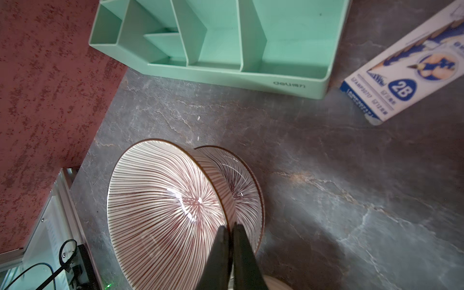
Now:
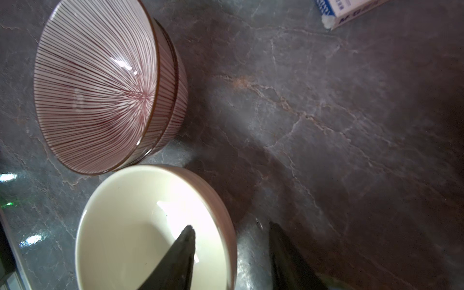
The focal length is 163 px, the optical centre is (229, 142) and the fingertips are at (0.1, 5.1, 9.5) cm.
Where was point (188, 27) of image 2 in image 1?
[241, 133]
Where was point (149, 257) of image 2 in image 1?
out of view
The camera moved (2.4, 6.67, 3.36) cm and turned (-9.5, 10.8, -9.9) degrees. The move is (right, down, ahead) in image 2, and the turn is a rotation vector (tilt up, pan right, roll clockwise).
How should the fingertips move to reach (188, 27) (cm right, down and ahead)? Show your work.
In image 1: (241, 133)
Lens distortion: small, but non-square pixels can throw off triangulation
Depth by eye ≈ 17.0 cm
Right of the camera ≈ -4.2 cm
Down from the camera ≈ -11.2 cm
From the fingertips = (right, down, depth) − fingertips = (-4.2, -11.2, 17.0) − (0.1, 5.1, 9.5) = (-4.3, -16.3, 7.5) cm
Would the fingertips close on that exact spot? no
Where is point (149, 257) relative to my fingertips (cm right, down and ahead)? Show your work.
In image 1: out of view, so can't triangulate
Depth by eye ≈ 13.9 cm
Right of the camera ≈ -6.8 cm
Down from the camera ≈ 9.2 cm
From the fingertips = (right, down, depth) − fingertips = (-6.8, 9.2, 13.9) − (0.1, 5.1, 9.5) = (-6.9, 4.1, 4.4) cm
Would the fingertips close on that exact spot? no
